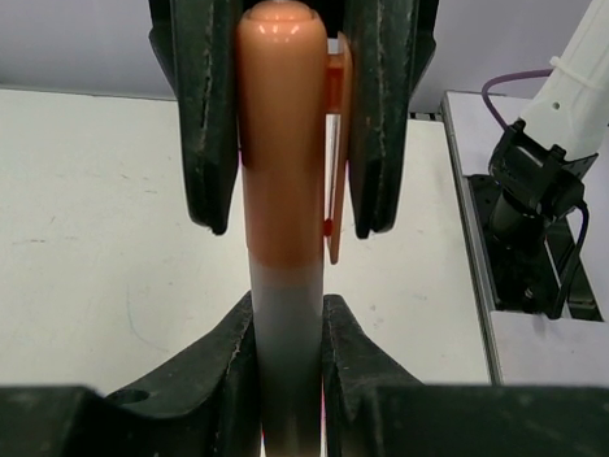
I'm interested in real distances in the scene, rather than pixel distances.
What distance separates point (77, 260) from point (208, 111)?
0.512m

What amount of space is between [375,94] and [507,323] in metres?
0.481

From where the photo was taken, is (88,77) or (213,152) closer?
(213,152)

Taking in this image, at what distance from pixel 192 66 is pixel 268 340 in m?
0.060

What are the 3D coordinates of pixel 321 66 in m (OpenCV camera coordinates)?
(0.003, -0.026, 0.083)

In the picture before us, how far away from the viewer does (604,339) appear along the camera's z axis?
495 millimetres

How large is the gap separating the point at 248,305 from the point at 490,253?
0.475 m

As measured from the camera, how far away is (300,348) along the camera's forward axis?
0.363 feet

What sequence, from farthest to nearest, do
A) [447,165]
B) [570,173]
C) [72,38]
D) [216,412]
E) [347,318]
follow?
[72,38]
[447,165]
[570,173]
[347,318]
[216,412]

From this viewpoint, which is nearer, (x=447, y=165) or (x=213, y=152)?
(x=213, y=152)

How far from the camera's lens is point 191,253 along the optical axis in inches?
21.49

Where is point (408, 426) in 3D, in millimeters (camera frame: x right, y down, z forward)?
(7, 13, 32)

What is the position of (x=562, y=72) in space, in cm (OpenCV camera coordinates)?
(21.7, -13.1, 42.5)

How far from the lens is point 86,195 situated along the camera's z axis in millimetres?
600

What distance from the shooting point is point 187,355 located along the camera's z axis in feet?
0.314

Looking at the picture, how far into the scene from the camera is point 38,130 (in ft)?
2.219

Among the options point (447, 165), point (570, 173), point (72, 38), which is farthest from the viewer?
point (72, 38)

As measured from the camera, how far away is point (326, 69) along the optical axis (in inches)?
3.33

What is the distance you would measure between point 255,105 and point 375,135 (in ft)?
0.074

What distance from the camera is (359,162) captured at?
0.246 ft

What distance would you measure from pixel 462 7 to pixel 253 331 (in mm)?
682

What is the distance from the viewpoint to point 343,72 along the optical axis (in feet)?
0.271

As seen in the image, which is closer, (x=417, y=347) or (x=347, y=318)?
(x=347, y=318)
